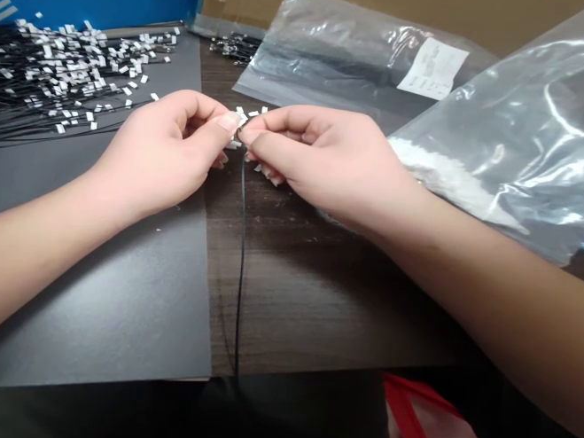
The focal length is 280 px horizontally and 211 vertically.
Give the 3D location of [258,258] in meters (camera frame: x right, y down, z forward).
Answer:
(-0.028, 0.040, 0.232)

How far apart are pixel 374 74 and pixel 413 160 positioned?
0.13 meters

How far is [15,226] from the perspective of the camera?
0.11 meters

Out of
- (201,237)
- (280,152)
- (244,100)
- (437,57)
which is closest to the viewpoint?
(280,152)

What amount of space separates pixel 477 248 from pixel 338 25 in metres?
0.29

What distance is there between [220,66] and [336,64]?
0.13 m

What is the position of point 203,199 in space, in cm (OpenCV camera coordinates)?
(-7.3, -1.9, 23.0)

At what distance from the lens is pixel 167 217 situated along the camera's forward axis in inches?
8.25

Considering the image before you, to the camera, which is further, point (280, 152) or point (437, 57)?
point (437, 57)

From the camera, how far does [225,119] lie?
187 mm

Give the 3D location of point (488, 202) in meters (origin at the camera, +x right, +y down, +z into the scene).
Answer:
(0.163, -0.024, 0.319)

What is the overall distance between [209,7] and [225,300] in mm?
383

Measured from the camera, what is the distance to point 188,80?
26.8 centimetres

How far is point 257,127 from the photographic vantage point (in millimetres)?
204

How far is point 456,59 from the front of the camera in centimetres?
32.9

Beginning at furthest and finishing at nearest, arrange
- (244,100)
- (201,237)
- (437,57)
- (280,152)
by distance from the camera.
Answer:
(437,57), (244,100), (201,237), (280,152)

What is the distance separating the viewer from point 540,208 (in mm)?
313

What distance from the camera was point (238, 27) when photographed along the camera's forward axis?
0.946ft

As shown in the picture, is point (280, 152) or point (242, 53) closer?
point (280, 152)

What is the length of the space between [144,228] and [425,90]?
1.084 ft

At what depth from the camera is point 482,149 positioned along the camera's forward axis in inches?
13.23

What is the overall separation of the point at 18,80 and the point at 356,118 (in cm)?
28.8

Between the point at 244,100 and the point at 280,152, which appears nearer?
the point at 280,152
